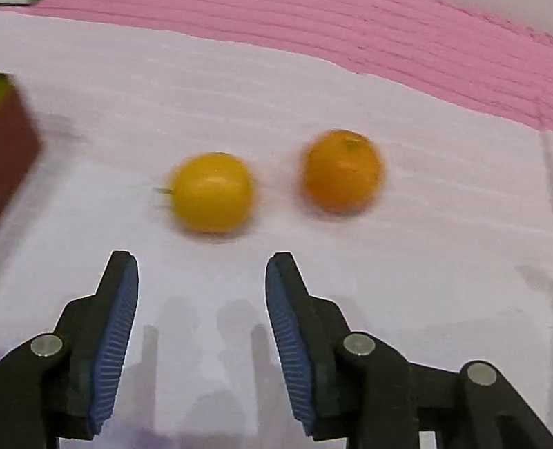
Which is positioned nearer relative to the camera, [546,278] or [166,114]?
[546,278]

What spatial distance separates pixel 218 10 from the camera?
30.5 cm

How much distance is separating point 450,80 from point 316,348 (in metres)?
0.26

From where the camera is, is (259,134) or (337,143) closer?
(337,143)

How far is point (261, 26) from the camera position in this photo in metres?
0.29

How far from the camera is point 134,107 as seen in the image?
0.780ft

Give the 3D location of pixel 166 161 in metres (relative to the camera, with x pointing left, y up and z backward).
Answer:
(0.058, 0.033, -0.218)

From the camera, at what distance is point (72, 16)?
0.29m

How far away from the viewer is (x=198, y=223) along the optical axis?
0.18 m

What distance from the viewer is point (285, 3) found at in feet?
1.03

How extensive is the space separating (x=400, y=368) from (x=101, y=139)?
20.6cm

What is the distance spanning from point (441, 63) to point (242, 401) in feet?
0.86

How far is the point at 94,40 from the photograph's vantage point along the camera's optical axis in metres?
0.28

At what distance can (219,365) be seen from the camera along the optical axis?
0.544ft

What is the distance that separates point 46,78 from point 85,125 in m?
0.06

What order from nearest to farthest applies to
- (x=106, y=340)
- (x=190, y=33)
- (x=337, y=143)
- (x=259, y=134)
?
(x=106, y=340), (x=337, y=143), (x=259, y=134), (x=190, y=33)

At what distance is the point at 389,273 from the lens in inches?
7.70

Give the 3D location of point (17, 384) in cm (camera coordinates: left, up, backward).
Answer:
(4.3, -3.0, -6.1)

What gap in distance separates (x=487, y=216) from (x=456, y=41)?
17.0 cm

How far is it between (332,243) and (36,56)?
0.824 feet

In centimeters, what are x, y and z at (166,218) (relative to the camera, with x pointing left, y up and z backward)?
(5.3, 0.2, -20.0)

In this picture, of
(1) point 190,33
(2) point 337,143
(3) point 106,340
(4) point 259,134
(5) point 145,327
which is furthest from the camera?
(1) point 190,33

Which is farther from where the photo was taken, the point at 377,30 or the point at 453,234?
the point at 377,30
